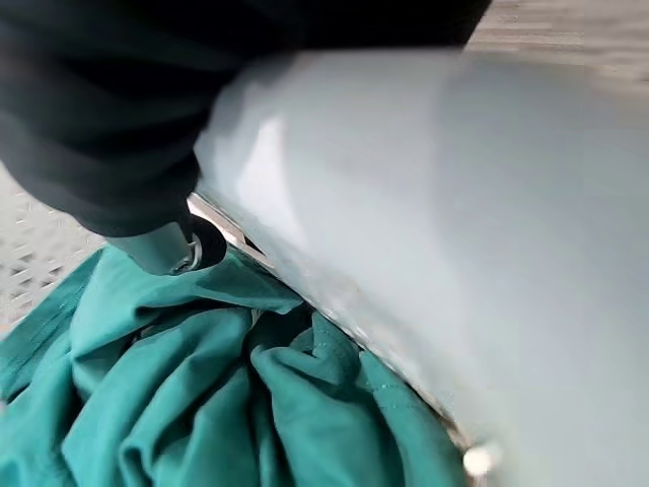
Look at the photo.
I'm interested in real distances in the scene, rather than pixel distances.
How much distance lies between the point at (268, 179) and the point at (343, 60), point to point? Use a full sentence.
The Euclidean distance from the point at (268, 179) to the point at (343, 60) measures 1.0 inches.
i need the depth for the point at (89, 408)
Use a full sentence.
The image puts the point at (89, 408) at a depth of 3.9 inches.
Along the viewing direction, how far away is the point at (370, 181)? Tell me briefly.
The depth of the point at (370, 181) is 2.2 inches.
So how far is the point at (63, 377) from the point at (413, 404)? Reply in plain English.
Straight-line distance, the point at (63, 377) to the point at (413, 404): 4.5 inches.
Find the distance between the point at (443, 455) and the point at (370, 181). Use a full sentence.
Taking depth into account, the point at (443, 455) and the point at (370, 181) are 2.6 inches apart.
